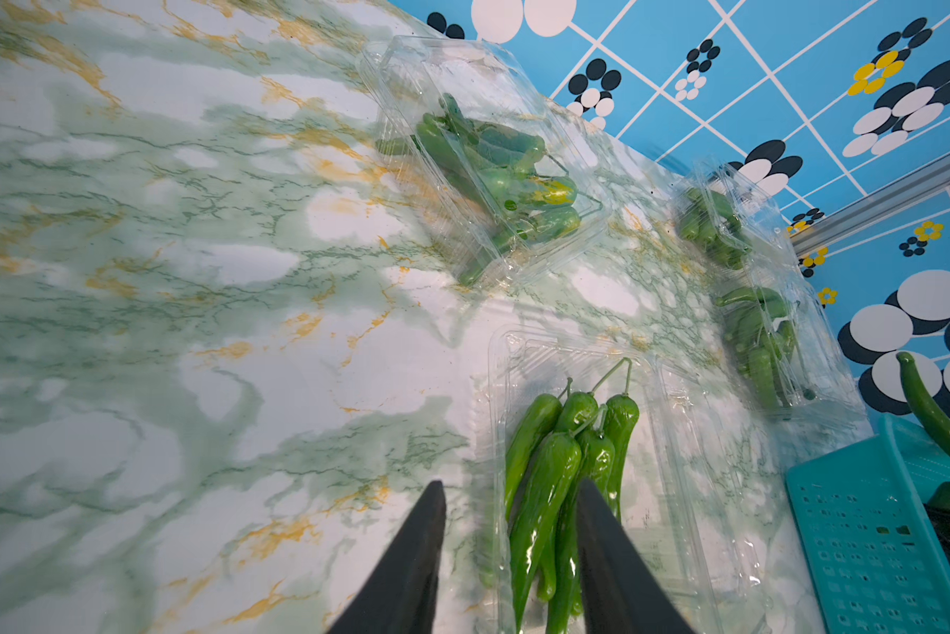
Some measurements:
the teal basket at pixel (886, 588) horizontal offset from tool tip = right: 30 cm
the container at pixel (510, 141) offset from the fingertips along pointing direction = 24 cm
TCP correction for the container at pixel (510, 141) = right: 0 cm; up: 6 cm
fingertip plane to the teal basket at pixel (886, 588) = 9 cm
up-down alignment to the teal basket at pixel (886, 588), tool frame = down: 23 cm
